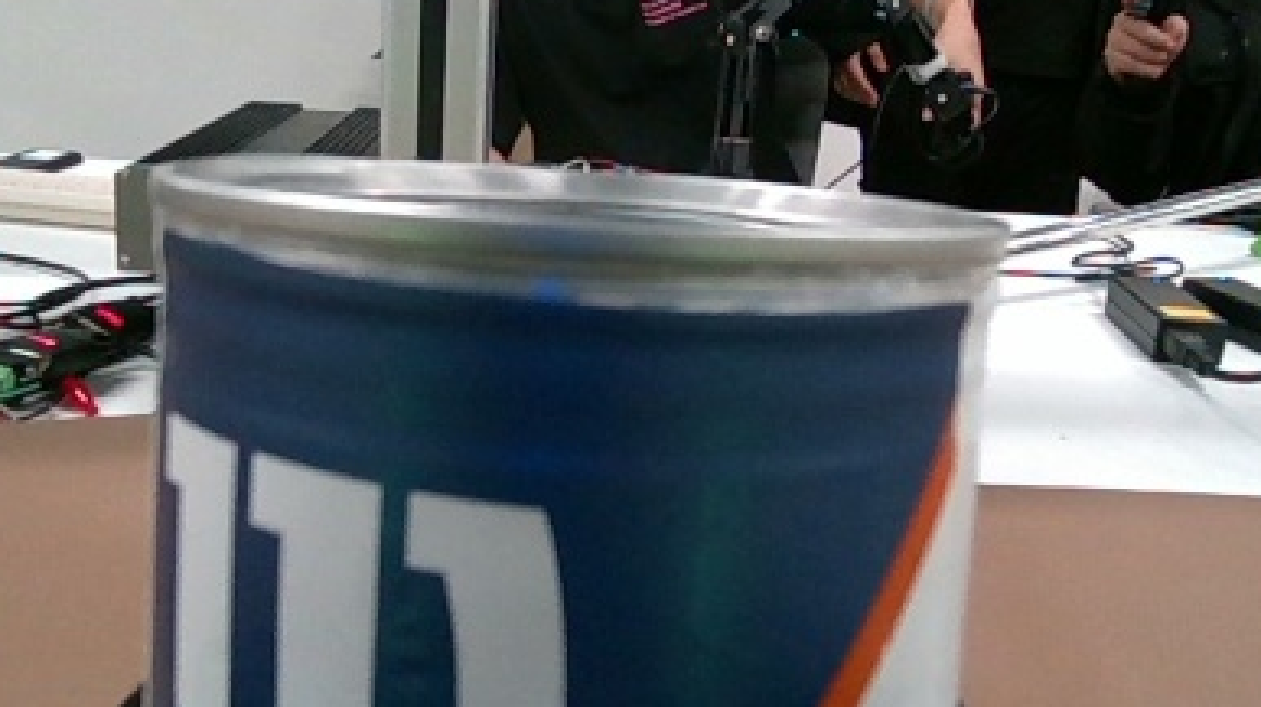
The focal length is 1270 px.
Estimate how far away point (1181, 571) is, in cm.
50.3
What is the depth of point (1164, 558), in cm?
51.1
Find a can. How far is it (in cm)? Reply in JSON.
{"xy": [562, 519], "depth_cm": 8.2}
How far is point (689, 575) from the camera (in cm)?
8.4
